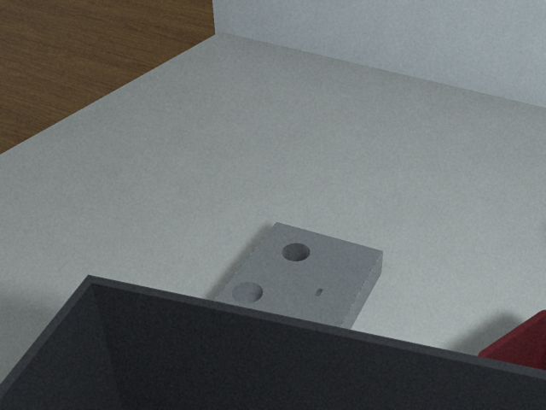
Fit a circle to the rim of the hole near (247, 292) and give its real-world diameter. 1.1 inches.
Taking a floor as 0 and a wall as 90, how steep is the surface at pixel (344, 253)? 0°.
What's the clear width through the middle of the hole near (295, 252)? 1.1 inches.
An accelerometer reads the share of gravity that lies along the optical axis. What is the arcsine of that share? 36°.
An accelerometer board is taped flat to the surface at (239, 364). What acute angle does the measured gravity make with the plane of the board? 0°.
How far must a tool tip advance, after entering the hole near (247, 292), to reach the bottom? 0.5 inches.
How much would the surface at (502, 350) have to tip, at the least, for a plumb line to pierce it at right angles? 89°.
